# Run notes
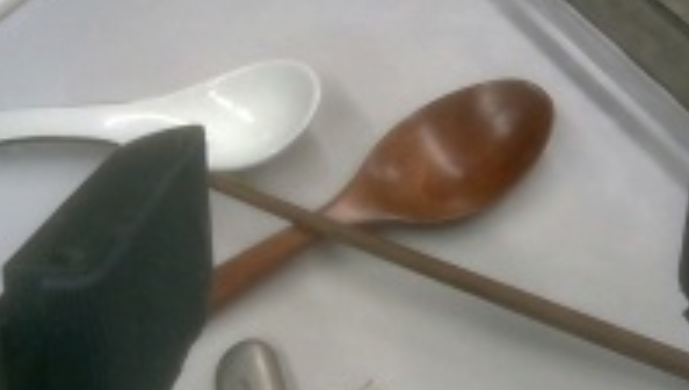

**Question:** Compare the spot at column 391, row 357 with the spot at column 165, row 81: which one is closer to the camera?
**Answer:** The spot at column 391, row 357

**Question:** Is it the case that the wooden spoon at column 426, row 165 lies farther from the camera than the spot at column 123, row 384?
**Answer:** Yes

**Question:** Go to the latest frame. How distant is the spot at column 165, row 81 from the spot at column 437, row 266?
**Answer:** 4.9 inches

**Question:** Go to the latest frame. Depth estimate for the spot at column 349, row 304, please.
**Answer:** 8.9 inches

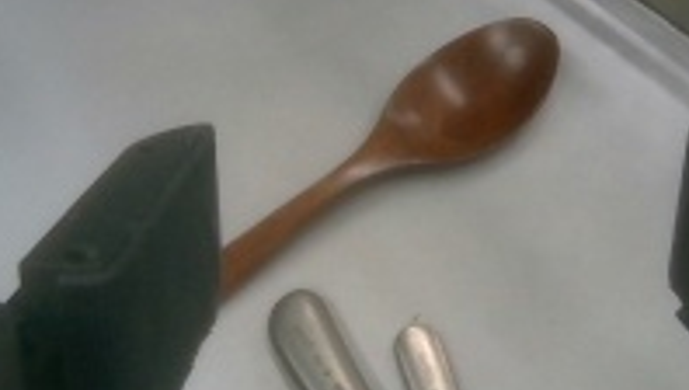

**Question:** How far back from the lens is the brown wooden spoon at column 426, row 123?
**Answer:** 9.3 inches

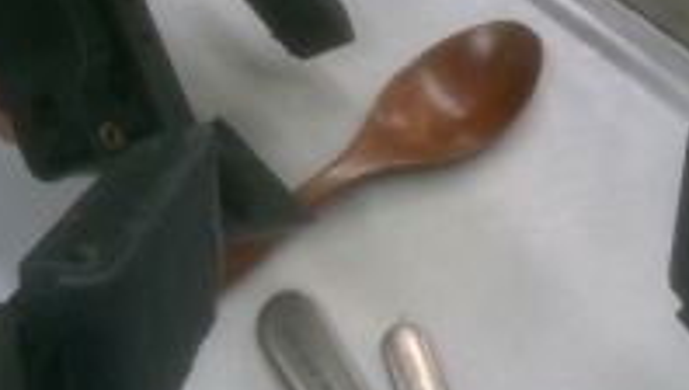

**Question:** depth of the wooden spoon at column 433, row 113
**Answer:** 9.3 inches

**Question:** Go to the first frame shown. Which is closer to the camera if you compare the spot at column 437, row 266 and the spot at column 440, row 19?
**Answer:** The spot at column 437, row 266

